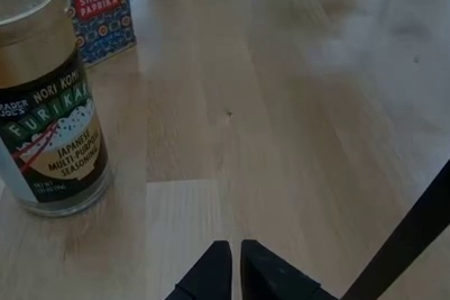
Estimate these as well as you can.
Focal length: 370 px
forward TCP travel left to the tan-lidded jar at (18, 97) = 0.060 m
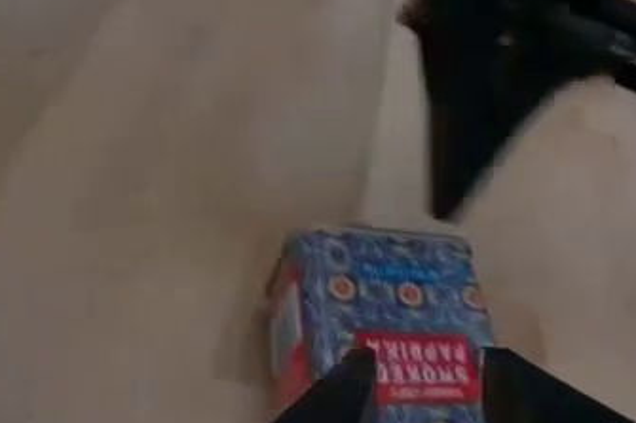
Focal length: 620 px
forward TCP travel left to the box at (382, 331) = 0.060 m
